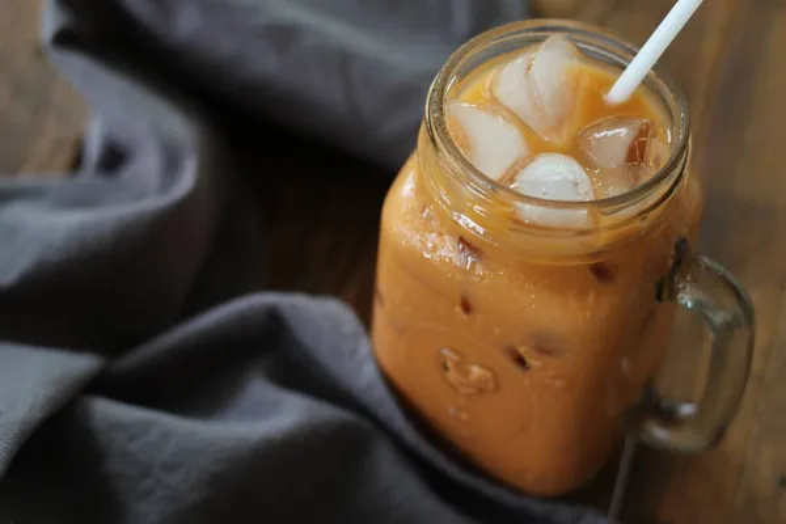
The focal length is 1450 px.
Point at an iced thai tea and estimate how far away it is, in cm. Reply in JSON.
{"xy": [533, 267], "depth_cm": 38.5}
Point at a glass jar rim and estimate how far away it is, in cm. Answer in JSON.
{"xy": [584, 42], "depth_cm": 40.8}
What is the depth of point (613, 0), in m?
0.539
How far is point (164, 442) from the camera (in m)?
0.423
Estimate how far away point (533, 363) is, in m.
0.399
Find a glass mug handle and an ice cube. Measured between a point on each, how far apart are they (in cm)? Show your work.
Glass mug handle: at (723, 364), depth ≈ 42.4 cm
Ice cube: at (542, 87), depth ≈ 39.4 cm
Gap across the image ≈ 9.6 cm
Depth gap = 42.4 - 39.4 = 3.0 cm
Straight-line distance = √(gap across the image² + depth gap²) = √(9.6² + 3.0²) = 10.1 cm
